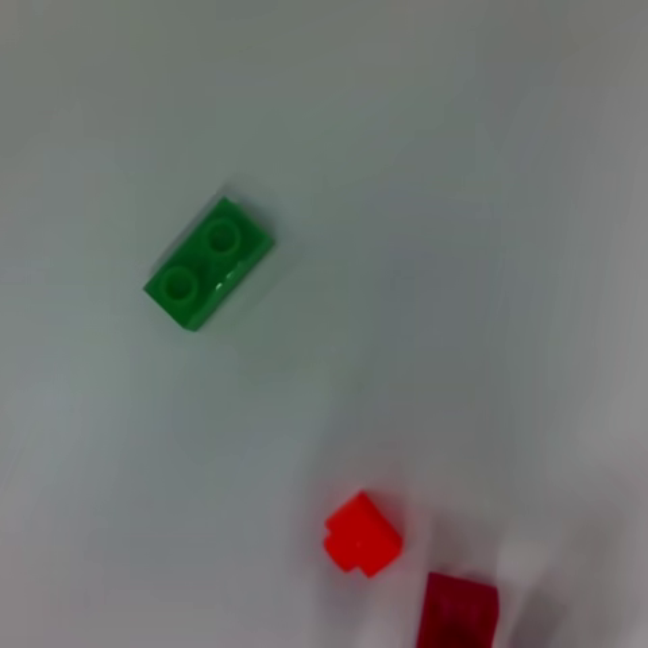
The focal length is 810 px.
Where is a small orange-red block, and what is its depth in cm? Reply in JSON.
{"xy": [363, 533], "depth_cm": 19.7}
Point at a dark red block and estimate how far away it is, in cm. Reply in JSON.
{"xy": [459, 614], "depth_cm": 19.1}
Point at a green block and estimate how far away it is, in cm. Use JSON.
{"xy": [209, 263], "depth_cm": 21.3}
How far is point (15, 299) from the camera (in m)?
0.232
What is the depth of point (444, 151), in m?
0.206
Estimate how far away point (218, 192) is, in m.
0.220
